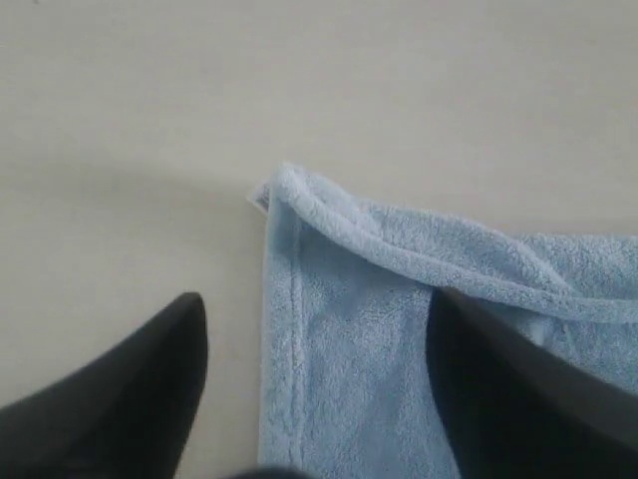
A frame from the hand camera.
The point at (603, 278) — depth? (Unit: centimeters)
33.7 cm

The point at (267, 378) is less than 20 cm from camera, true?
Nope

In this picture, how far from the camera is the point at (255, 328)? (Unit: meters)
0.293 m

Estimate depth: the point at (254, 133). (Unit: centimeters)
35.1 cm

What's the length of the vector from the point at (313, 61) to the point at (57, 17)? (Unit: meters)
0.195 m

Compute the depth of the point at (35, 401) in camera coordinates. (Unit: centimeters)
7.1 cm

